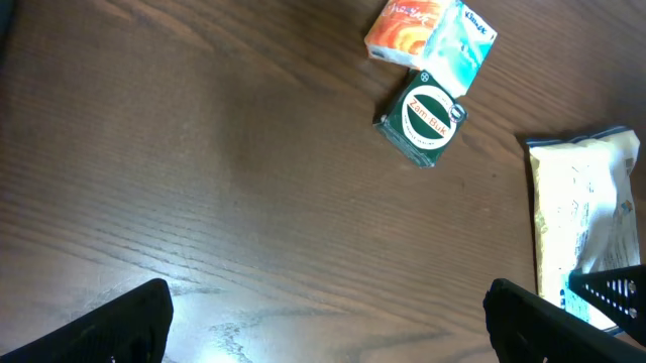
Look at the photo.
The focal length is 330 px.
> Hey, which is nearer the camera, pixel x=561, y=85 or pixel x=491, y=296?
pixel x=491, y=296
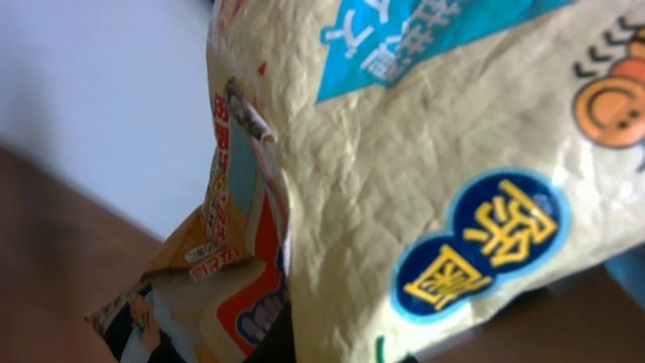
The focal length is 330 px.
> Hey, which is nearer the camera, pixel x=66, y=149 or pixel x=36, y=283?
pixel x=36, y=283
